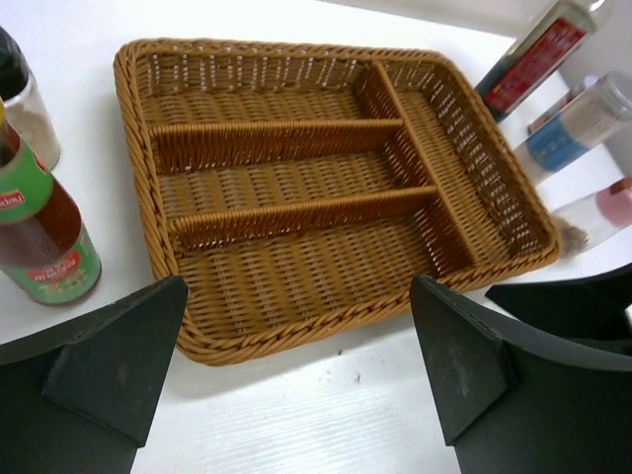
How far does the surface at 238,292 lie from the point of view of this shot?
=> 32.0 cm
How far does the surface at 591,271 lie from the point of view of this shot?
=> 48.8 cm
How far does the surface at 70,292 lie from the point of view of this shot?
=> 26.3 cm
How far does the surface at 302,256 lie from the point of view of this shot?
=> 35.6 cm
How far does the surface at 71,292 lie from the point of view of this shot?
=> 26.4 cm
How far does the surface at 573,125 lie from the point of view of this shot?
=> 44.1 cm
